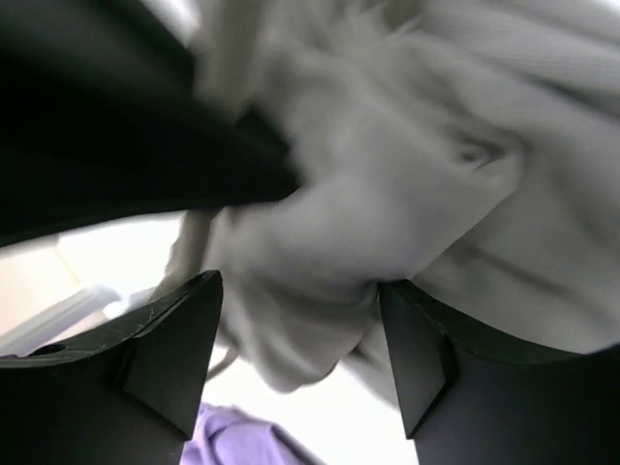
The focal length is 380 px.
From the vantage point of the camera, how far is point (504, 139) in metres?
0.107

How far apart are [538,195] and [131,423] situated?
0.122 meters

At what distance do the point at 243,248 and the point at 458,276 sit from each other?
3.07 inches

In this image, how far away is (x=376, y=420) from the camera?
0.768 feet

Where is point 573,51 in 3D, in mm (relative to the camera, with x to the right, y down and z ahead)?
(66, -47, 95)

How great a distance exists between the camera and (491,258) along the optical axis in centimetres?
12.7

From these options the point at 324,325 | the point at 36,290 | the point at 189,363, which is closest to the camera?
the point at 189,363

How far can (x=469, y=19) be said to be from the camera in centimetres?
10.7

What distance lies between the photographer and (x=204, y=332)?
129 millimetres

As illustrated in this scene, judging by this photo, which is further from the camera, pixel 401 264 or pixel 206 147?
pixel 401 264

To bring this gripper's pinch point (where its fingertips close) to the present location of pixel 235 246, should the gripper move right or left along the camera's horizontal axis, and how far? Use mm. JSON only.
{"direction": "left", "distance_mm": 23}

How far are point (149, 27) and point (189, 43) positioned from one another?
0.039 ft

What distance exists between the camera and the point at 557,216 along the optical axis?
4.46 inches

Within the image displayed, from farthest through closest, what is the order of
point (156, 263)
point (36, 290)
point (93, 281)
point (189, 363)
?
point (36, 290), point (93, 281), point (156, 263), point (189, 363)

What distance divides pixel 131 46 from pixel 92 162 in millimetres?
25

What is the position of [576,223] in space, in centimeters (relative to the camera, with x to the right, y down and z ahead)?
(7.9, -0.4, 11.2)

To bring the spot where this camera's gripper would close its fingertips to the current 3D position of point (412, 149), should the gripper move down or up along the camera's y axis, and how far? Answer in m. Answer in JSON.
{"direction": "up", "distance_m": 0.041}

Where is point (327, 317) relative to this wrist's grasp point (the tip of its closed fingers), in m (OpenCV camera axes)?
(0.012, 0.015, 0.001)

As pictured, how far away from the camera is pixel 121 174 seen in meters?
0.084

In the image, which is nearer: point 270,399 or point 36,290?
point 270,399

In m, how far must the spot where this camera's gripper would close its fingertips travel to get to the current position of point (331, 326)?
0.024

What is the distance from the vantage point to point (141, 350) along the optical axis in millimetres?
82

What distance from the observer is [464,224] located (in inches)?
4.37

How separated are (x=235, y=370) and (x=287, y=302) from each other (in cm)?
20.5

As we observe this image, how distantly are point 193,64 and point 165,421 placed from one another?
0.086 metres

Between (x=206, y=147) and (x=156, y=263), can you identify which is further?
(x=156, y=263)

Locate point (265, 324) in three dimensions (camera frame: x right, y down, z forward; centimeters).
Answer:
(-1.9, 3.5, 15.4)
